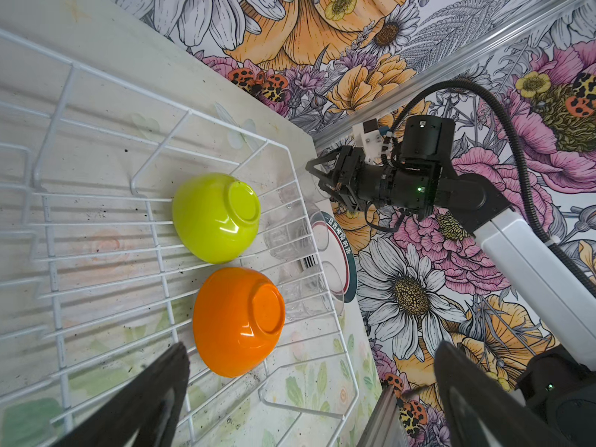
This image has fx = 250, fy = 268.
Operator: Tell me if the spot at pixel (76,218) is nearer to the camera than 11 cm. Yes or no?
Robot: No.
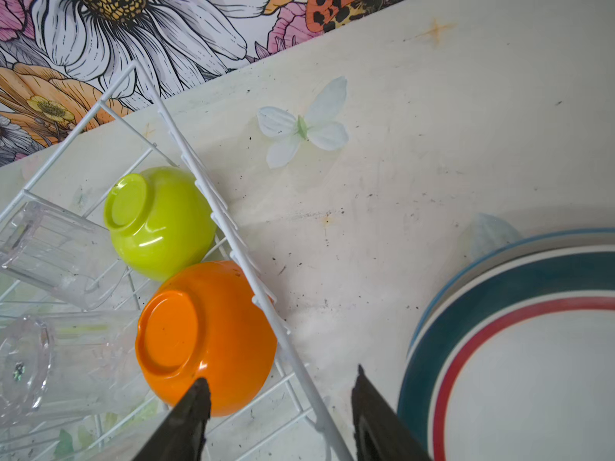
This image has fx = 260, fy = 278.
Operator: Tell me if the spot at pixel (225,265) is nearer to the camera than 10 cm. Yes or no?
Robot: No.
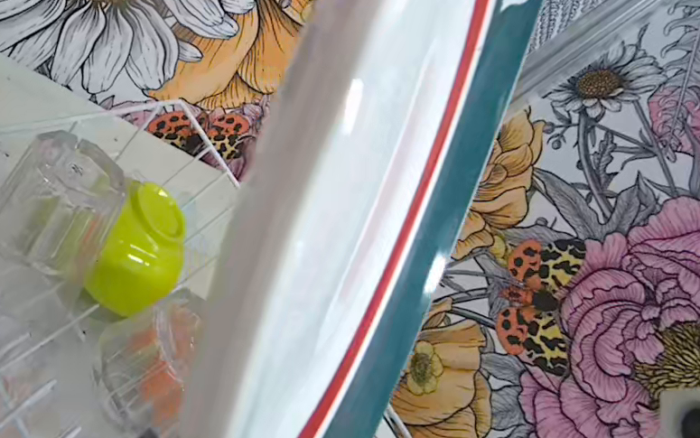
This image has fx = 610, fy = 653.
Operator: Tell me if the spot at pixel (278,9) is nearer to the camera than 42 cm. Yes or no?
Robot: No.
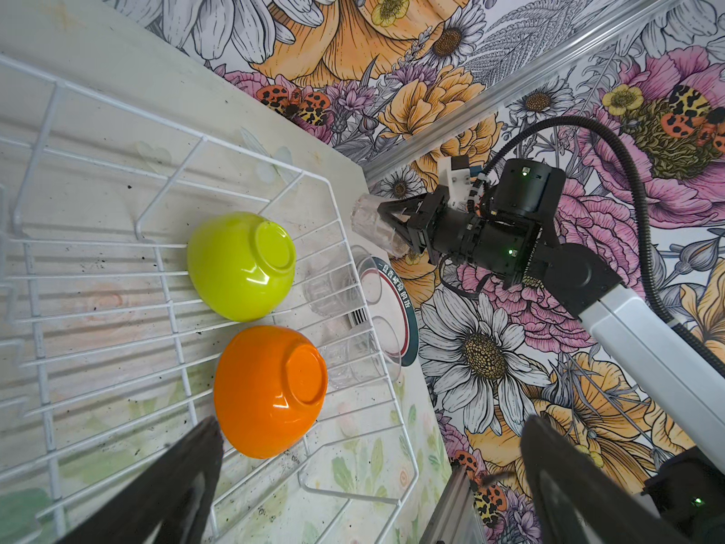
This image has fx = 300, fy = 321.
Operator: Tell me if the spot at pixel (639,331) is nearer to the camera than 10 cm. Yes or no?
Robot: No.
